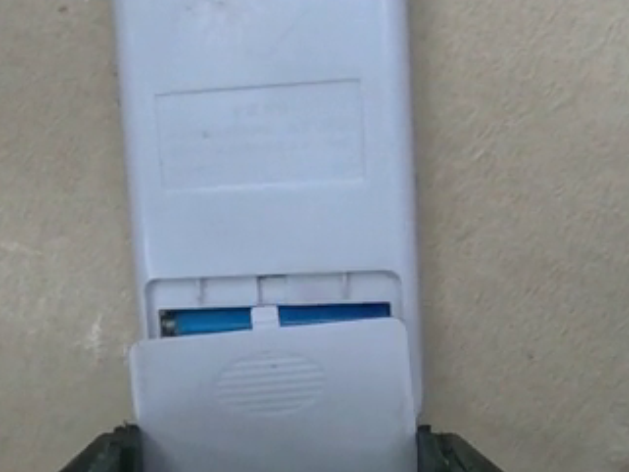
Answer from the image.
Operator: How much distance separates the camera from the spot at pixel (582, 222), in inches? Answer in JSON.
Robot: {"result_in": 6.5}
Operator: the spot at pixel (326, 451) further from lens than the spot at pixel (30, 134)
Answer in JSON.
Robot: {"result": false}
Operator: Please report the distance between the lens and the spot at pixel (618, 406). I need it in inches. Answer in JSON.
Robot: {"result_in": 6.6}
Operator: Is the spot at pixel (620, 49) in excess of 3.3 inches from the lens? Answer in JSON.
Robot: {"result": true}
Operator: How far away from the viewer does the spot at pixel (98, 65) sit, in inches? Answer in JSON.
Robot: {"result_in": 7.0}
